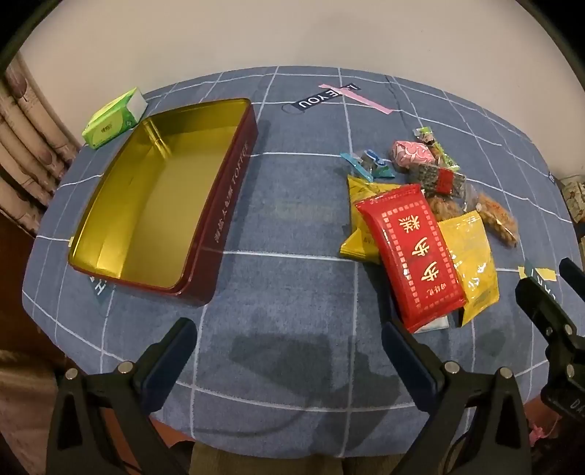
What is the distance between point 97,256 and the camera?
201 millimetres

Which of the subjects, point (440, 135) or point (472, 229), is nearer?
point (472, 229)

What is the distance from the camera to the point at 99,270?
0.646 ft

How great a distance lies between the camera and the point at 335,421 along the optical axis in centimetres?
13.3

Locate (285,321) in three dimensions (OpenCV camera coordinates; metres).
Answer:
(-0.002, 0.055, 0.170)

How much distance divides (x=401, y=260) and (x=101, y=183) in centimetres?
32.5

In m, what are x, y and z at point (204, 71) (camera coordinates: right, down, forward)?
(-0.192, -0.414, 0.365)

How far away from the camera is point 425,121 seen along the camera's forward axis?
0.26 m

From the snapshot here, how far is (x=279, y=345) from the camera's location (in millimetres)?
163

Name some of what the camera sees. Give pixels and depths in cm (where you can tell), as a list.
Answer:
- red packet (410,252): 14.4 cm
- yellow packet (472,256): 15.0 cm
- cloth (293,205): 21.2 cm
- open dark-red toffee tin (223,219): 19.1 cm
- green tissue pack (113,119)

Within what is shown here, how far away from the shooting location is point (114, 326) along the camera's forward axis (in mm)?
173

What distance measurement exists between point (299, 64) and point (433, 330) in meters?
0.51

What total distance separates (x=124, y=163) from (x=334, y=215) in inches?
10.99

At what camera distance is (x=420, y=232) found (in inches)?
5.76

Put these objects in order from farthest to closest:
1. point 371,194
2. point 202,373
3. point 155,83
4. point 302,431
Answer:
point 155,83
point 371,194
point 202,373
point 302,431

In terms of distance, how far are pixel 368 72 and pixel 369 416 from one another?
1.823 ft

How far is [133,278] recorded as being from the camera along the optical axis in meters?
0.19

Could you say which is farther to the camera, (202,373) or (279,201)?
(279,201)
